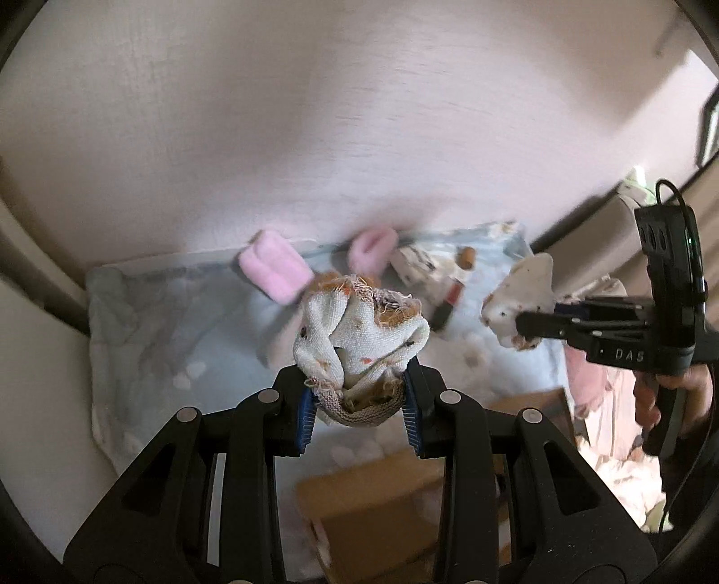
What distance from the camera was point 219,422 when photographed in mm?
71

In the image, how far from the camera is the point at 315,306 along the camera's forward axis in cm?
9.3

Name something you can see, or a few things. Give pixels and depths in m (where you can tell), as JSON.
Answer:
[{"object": "white speckled sock", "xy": [360, 333], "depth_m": 0.091}, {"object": "cardboard box", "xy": [373, 508]}, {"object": "blue floral cloth", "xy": [189, 333], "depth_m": 0.256}]

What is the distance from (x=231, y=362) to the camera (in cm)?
28.4

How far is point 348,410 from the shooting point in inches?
3.76

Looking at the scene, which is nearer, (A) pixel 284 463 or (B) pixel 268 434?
(B) pixel 268 434

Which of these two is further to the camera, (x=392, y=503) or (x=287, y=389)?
(x=392, y=503)

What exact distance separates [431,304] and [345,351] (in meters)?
0.286

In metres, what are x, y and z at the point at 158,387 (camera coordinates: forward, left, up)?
(0.220, 0.206, -0.096)

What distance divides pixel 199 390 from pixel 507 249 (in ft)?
1.739

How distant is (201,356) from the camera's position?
0.268m

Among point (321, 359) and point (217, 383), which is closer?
point (321, 359)

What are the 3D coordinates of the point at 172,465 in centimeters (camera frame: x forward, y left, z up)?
(4.9, 4.8, -4.4)

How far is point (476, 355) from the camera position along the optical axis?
0.360 meters

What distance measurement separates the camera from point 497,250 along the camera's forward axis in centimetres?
45.2

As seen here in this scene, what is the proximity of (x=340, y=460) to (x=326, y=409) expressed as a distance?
226 mm

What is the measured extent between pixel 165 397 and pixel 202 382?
5.0 cm

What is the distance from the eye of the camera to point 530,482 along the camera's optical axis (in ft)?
0.154
